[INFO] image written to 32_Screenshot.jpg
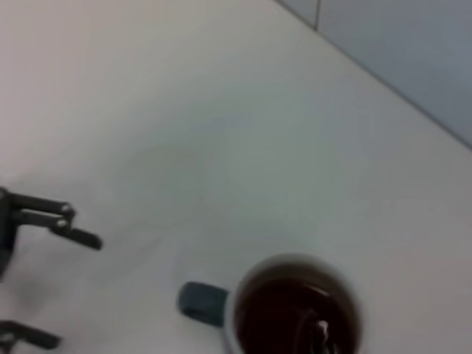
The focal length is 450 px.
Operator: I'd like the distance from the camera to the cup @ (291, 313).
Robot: Approximately 0.294 meters.
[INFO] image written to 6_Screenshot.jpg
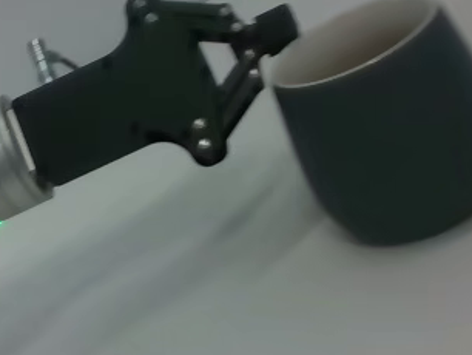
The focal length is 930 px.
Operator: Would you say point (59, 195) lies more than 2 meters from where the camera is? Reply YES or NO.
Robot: NO
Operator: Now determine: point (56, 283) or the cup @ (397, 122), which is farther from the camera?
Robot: point (56, 283)
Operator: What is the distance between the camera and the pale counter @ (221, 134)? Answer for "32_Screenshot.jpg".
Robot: Around 0.413 meters.
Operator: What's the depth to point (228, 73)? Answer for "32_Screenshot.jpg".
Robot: Roughly 0.449 meters from the viewpoint.
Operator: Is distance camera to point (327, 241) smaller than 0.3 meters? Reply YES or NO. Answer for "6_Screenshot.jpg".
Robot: NO
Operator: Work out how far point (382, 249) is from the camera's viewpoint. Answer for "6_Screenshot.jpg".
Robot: Point (382, 249) sits about 0.427 meters away.
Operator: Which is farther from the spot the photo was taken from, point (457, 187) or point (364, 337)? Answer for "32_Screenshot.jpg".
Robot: Probably point (457, 187).
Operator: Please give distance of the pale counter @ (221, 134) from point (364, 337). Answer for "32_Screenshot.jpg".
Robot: The distance is about 0.209 meters.
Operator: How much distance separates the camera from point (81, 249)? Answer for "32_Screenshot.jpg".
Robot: Approximately 0.364 meters.
